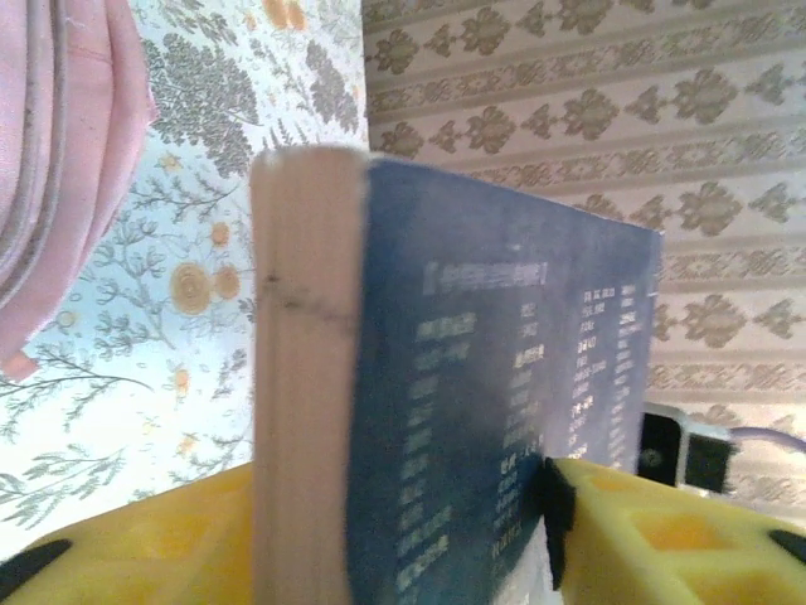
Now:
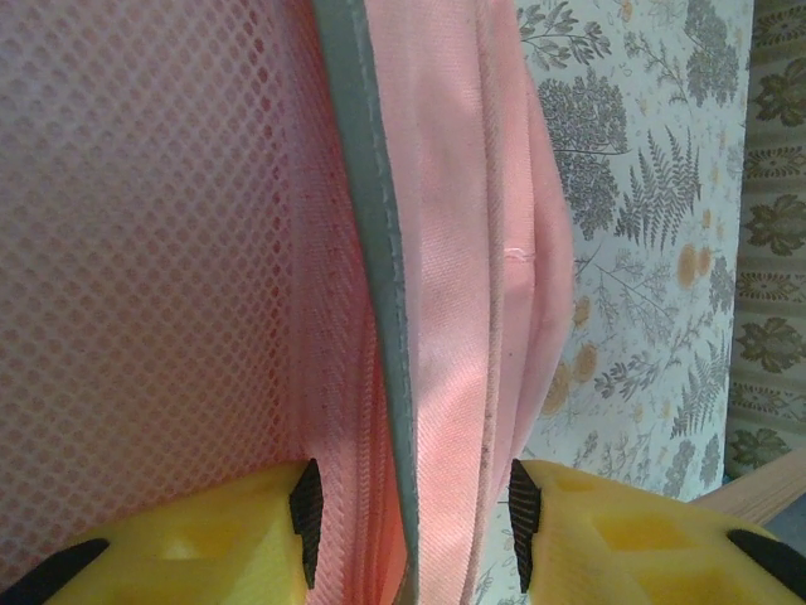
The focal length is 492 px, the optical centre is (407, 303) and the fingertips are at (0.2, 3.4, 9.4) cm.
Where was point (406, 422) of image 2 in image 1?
out of view
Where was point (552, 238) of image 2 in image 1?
[125, 48]
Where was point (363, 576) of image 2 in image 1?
out of view
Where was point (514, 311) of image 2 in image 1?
[94, 100]
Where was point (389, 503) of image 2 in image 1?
out of view
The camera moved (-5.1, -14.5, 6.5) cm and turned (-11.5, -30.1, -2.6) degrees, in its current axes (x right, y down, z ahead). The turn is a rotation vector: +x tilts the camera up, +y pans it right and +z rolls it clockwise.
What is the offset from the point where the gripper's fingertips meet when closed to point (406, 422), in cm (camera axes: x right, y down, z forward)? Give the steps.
In image 1: out of view, so can't triangulate
Depth by eye ≈ 8.9 cm
Right of the camera = (x - centre x) * depth / focal length = (406 - 407) * 8.9 / 492 = 0.0 cm
Down from the camera = (y - centre y) * depth / focal length = (422 - 303) * 8.9 / 492 = 2.2 cm
Offset = (right, down, depth) - fingertips = (0.0, 2.2, 8.9) - (0.2, 3.4, 9.4) = (-0.2, -1.2, -0.5) cm
Between the fingers? maybe
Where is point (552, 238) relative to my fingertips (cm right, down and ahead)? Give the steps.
In image 1: (125, 48)
Lens distortion: small
Without the rotation = (125, 48) rotated by (11.5, 30.1, 2.6) degrees = (408, -53)
Parallax in y = -53 - 238 = -291 px
Pixels from centre = -53 - 303 = -356 px
Depth = (focal length * move down - pixels from centre * move ahead) / parallax = (492 * (-14.5) - (-356) * 6.5) / (-291) = (-7134 - (-2314)) / (-291) = -4820 / (-291) = 16.6 cm
Right of the camera = (x - centre x) * depth / focal length = (552 - 407) * 16.6 / 492 = 4.9 cm
Down from the camera = (y - centre y) * depth / focal length = (238 - 303) * 16.6 / 492 = -2.2 cm
Offset = (right, down, depth) - fingertips = (4.9, -2.2, 16.6) - (0.2, 3.4, 9.4) = (4.7, -5.6, 7.2) cm
Between the fingers? no
